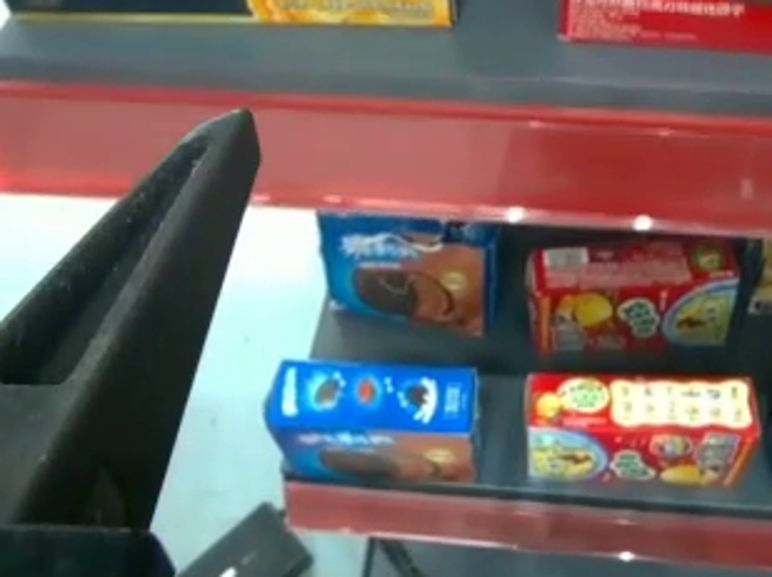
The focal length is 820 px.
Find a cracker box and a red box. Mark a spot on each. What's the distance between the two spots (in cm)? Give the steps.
Cracker box: pixel (618, 428), depth ≈ 52.6 cm
Red box: pixel (628, 295), depth ≈ 60.8 cm
Offset across the image ≈ 7.7 cm
Depth offset = 60.8 - 52.6 = 8.2 cm
Total distance = sqrt(offset across the image^2 + depth offset^2) = sqrt(7.7^2 + 8.2^2) = 11.2 cm
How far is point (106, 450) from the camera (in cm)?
7.9
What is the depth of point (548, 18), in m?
0.285
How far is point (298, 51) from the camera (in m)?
0.278
